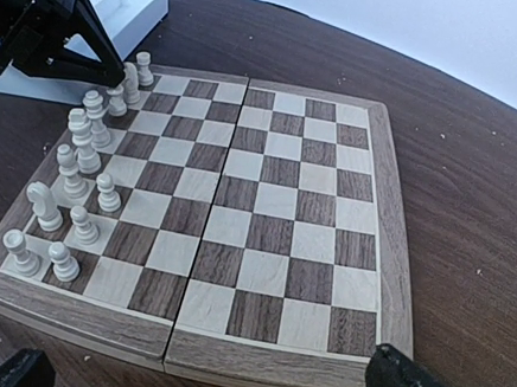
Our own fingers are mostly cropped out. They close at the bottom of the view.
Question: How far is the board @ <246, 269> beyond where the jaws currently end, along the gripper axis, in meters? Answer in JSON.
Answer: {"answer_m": 0.133}

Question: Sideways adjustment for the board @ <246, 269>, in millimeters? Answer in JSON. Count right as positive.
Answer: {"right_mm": 26}

